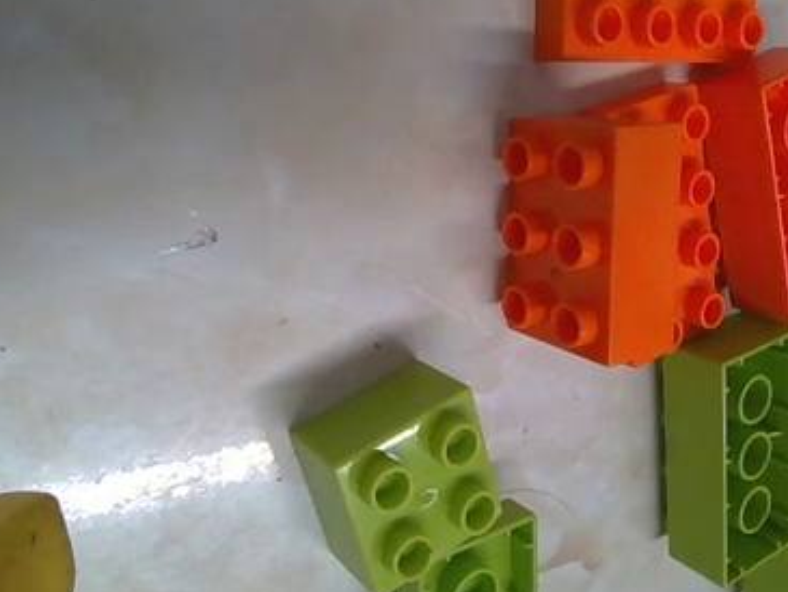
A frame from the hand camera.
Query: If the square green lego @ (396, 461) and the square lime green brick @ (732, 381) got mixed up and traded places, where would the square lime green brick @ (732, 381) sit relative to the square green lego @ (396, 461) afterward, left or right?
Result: left
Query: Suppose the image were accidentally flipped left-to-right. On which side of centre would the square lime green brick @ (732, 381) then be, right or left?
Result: left
